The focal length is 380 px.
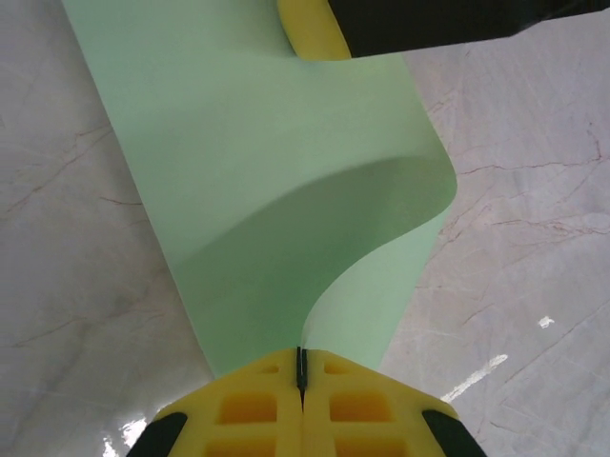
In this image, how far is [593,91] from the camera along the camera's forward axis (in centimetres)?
17.5

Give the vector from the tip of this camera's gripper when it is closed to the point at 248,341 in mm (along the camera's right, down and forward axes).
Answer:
(-17, 0, 24)

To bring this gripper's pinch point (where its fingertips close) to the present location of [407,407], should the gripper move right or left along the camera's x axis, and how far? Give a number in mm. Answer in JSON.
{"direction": "right", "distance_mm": 18}

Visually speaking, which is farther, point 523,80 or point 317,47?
point 523,80

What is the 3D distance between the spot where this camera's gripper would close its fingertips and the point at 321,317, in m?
0.032

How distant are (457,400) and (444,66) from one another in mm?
134

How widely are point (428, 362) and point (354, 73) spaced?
11.2cm

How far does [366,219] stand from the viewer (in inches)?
5.07

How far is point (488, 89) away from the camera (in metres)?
0.150

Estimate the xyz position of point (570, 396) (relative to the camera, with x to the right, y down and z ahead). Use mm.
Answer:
(134, 82, 183)

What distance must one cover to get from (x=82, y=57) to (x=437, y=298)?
0.141 meters

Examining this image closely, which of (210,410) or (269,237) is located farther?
(269,237)

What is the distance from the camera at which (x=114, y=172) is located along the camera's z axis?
102 millimetres

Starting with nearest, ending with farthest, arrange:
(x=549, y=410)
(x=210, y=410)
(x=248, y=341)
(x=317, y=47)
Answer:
1. (x=210, y=410)
2. (x=317, y=47)
3. (x=248, y=341)
4. (x=549, y=410)

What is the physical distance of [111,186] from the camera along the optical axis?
0.101 metres

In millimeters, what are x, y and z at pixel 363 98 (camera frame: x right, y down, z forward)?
(22, -44, 126)

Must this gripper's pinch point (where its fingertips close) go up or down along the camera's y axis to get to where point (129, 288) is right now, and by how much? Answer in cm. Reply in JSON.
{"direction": "up", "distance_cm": 1.9}

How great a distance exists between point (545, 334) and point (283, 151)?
0.498 feet

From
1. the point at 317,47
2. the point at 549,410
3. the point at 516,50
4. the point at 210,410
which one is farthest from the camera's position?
the point at 549,410

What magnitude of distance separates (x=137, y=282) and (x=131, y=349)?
0.019 metres

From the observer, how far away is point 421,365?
0.479 feet

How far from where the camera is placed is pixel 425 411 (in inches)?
2.41

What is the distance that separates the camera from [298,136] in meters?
0.118

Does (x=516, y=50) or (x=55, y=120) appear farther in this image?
(x=516, y=50)

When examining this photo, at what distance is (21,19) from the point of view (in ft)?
0.301

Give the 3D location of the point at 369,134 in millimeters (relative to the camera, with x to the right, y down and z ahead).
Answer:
(24, -32, 128)

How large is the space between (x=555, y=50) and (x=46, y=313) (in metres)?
0.217
